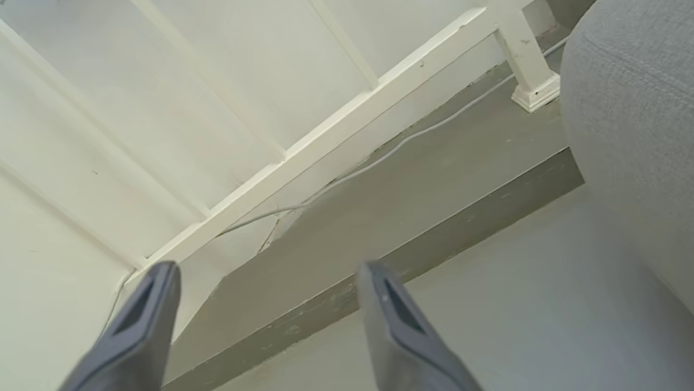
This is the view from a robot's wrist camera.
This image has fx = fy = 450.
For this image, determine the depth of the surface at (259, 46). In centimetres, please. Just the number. 91.4
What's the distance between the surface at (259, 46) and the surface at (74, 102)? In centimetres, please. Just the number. 38.6
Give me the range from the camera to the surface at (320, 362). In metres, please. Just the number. 0.749
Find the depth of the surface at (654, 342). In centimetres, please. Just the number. 50.9
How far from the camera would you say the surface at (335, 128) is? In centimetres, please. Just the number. 75.2
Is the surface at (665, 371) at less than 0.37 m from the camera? no
